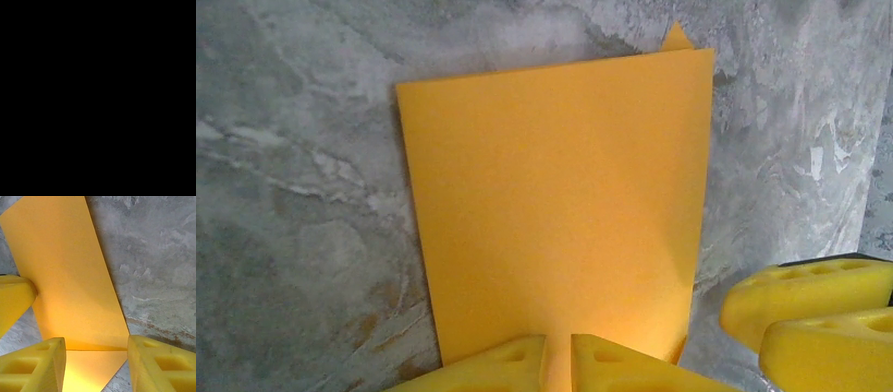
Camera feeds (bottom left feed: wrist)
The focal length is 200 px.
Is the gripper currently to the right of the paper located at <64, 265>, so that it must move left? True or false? True
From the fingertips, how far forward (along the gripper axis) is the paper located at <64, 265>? 4.0 cm
